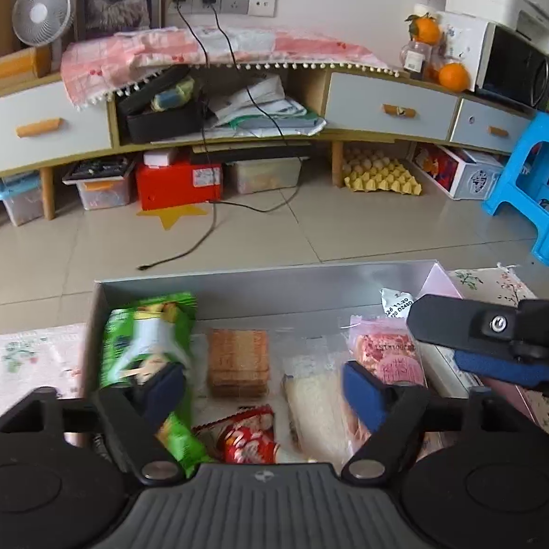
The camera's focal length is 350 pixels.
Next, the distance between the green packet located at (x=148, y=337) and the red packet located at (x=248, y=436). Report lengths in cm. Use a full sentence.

The Euclidean distance from the green packet located at (x=148, y=337) to the red packet located at (x=248, y=436) measures 7.1 cm.

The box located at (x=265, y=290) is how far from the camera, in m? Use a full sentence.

From the viewpoint of this photo, the box located at (x=265, y=290) is 0.232 m away.

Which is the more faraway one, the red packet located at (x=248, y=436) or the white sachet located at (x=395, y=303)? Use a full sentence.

Measured from the camera, the farther of the red packet located at (x=248, y=436) and the white sachet located at (x=395, y=303) is the white sachet.

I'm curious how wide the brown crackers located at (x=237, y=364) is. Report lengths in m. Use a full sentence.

The real-world width of the brown crackers located at (x=237, y=364) is close to 0.035 m.

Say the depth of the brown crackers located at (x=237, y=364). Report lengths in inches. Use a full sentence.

The brown crackers located at (x=237, y=364) appears at a camera distance of 7.6 in.

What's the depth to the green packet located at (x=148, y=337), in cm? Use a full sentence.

Relative to the camera, the green packet located at (x=148, y=337) sits at a depth of 17.3 cm.

